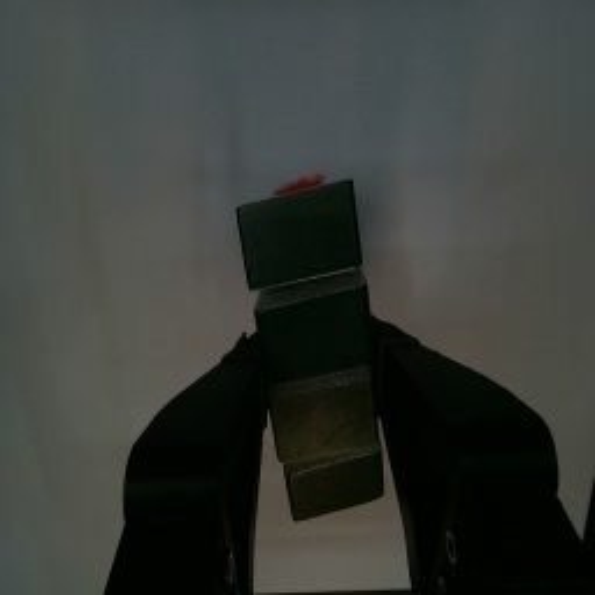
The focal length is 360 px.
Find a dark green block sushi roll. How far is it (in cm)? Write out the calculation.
Pixel: (298, 245)
Endpoints: (242, 249), (357, 222)
Apparent span = sqrt((357 - 242)**2 + (249 - 222)**2) = 118 px
Physical span ~ 3.7 cm
Depth = focal length * physical span / apparent span = 360 * 3.7 / 118 = 11.3 cm
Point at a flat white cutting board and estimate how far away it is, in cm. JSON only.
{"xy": [140, 140], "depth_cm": 16.7}
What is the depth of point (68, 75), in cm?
16.2
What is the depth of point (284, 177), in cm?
16.7
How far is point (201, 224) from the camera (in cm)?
17.4
